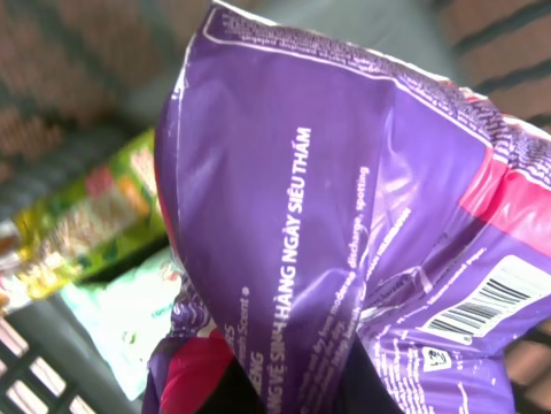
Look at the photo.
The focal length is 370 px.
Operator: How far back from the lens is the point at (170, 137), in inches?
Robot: 3.3 inches, roughly.
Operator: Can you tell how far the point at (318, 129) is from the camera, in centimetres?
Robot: 8.0 centimetres or so.
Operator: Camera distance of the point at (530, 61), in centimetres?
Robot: Around 23.1 centimetres.
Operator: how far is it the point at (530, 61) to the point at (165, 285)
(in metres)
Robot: Straight line: 0.281 metres.
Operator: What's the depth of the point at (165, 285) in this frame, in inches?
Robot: Around 10.0 inches.
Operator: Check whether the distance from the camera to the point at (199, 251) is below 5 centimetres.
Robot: no
